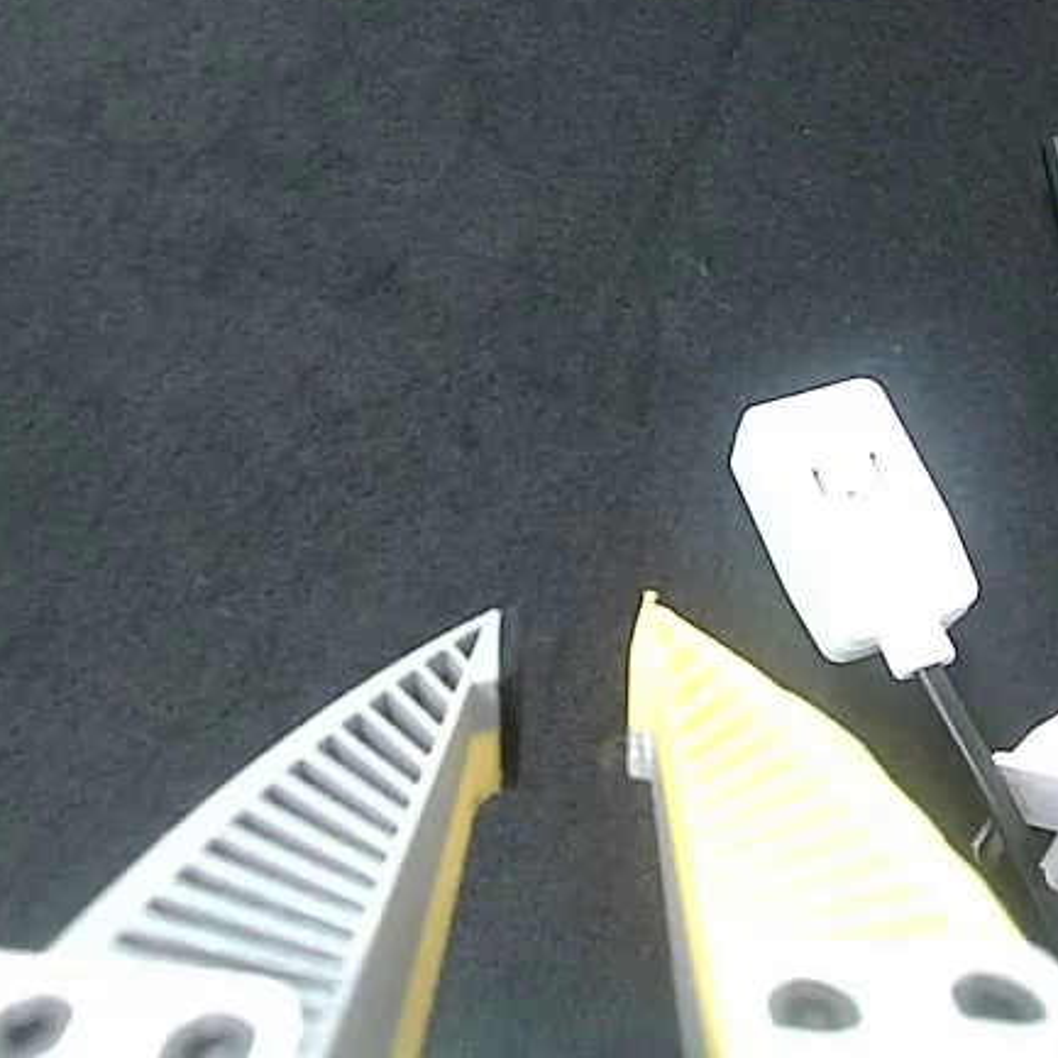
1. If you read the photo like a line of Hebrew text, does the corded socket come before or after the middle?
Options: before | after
before
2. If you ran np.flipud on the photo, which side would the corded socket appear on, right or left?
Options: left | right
right
